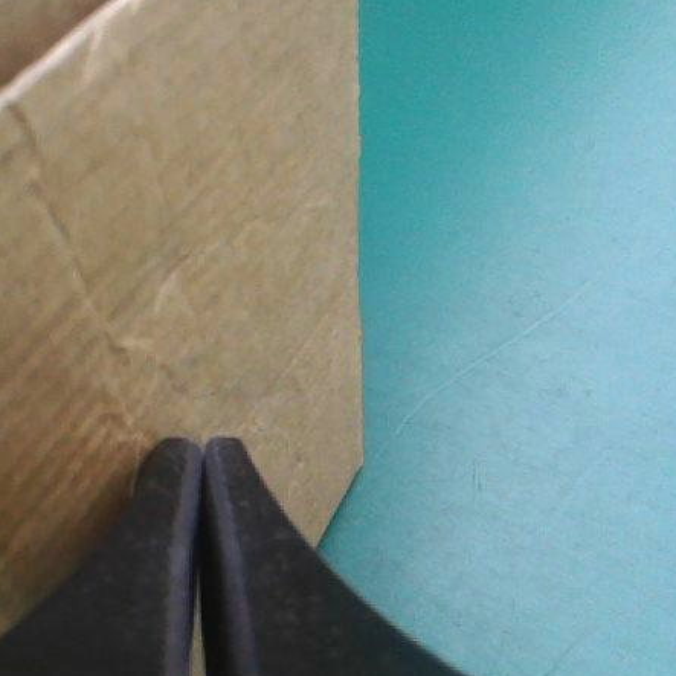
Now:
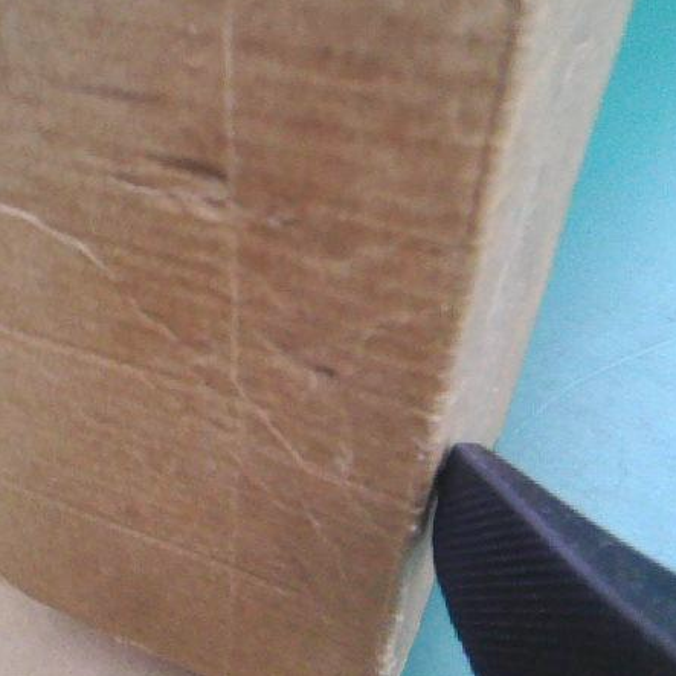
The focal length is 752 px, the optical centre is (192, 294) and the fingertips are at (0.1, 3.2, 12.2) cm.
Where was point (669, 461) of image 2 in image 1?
[520, 469]
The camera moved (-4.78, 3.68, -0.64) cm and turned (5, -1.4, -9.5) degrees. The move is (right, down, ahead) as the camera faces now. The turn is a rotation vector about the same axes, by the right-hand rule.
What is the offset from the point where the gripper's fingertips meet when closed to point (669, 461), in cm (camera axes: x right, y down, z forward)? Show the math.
Match in image 1: (520, 469)
Lens distortion: small
With the camera's turn undone = (520, 469) rotated by (-5, 1.4, 9.5) degrees = (511, 598)
Disparity in x = 511 - 669 = -158 px
Pixels from centre = 511 - 192 = 319 px
Depth = (focal length * move right - pixels from centre * move ahead) / disparity = (752 * (-4.78) - 319 * (-0.64)) / (-158) = (-3594.56 - (-204.16)) / (-158) = -3390.4 / (-158) = 21.5 cm
Right of the camera: about 13.5 cm
Down from the camera: about 4.7 cm
From the fingertips = (right, down, depth) - fingertips = (13.5, 4.7, 21.5) - (0.1, 3.2, 12.2) = (13.4, 1.5, 9.3) cm
Between the fingers? no
